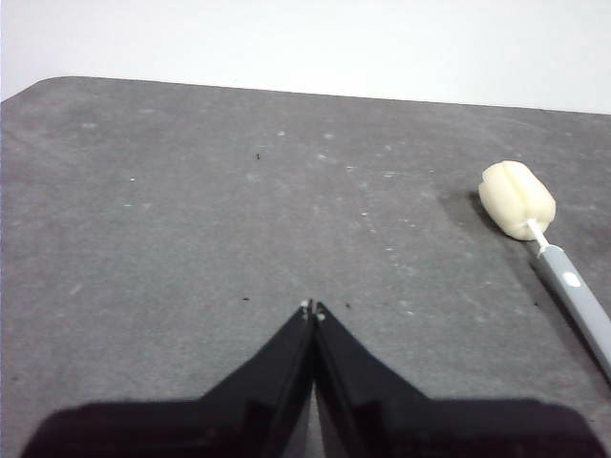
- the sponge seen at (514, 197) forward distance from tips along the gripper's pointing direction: 0.26 m.
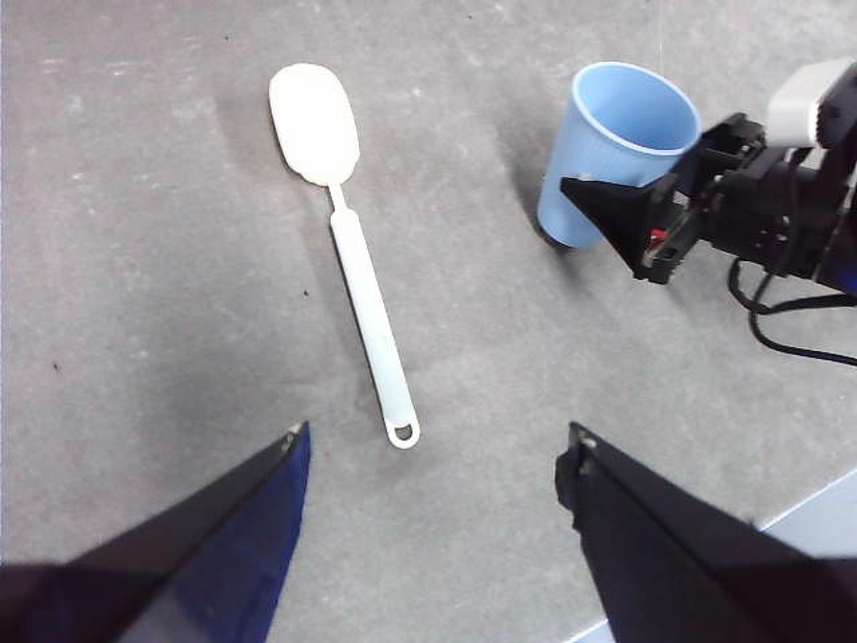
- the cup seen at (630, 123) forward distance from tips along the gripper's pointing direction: 0.33 m.
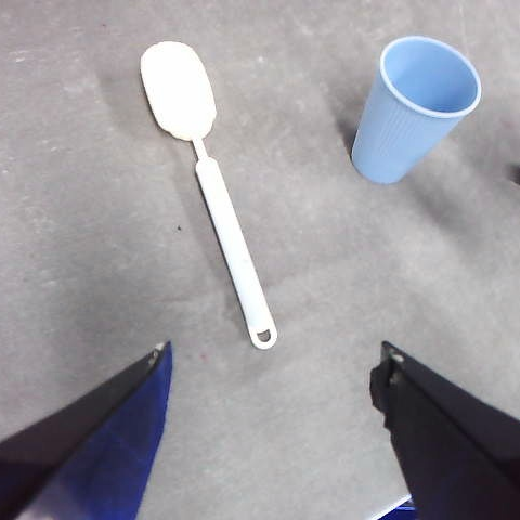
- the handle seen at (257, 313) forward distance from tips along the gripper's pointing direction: 0.22 m.
